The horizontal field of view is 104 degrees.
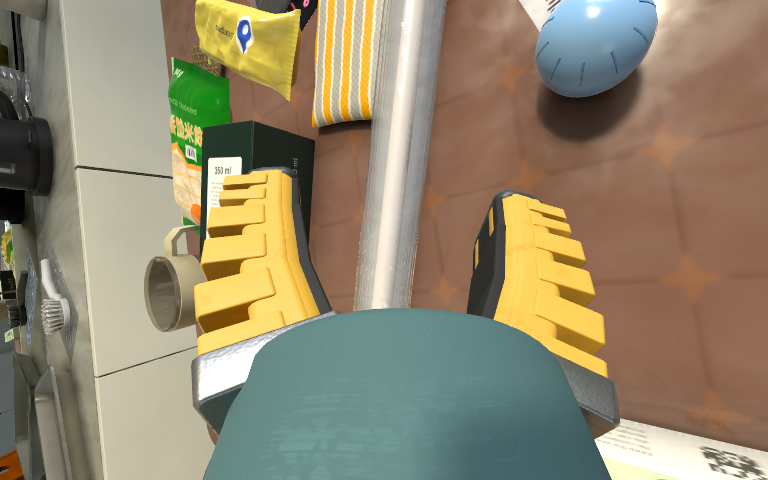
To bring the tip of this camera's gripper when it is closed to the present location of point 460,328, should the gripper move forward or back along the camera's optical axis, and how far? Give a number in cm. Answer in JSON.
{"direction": "back", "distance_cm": 7.3}

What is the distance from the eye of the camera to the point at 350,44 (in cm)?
27.6

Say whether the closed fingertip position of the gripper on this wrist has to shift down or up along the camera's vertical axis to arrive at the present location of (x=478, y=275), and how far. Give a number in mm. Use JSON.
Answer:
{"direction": "down", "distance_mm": 19}

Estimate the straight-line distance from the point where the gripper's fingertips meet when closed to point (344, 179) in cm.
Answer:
20.5

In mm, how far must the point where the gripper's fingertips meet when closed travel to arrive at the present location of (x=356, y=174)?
195

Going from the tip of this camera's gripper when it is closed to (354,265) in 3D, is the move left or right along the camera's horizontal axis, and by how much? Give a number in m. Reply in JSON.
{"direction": "left", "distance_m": 0.034}

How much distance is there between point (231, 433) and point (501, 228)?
88 millimetres

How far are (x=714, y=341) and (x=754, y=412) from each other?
39 millimetres

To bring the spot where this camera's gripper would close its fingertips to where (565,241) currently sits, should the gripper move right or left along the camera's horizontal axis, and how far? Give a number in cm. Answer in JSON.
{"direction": "right", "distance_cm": 5.2}

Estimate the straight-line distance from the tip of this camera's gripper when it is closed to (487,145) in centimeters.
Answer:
15.1

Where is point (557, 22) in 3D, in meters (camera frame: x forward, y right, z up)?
(0.159, 0.092, 0.115)

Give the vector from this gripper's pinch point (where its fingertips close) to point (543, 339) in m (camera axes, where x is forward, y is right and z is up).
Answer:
(-0.053, 0.031, -0.028)

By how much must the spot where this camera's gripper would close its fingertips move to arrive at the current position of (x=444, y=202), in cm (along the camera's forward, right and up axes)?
(13.3, 4.7, 2.5)

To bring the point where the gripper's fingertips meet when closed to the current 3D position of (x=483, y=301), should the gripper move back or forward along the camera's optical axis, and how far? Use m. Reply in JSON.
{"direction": "back", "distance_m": 0.039}

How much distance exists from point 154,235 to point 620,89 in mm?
808

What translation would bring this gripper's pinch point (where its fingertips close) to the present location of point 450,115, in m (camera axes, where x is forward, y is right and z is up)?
(0.127, 0.050, 0.096)

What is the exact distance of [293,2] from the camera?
0.33m

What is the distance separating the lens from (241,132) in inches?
10.94

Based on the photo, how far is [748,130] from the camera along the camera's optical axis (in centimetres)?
15.7

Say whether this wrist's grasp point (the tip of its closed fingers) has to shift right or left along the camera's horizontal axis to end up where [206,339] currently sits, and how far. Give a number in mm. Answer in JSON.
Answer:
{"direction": "left", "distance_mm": 38}
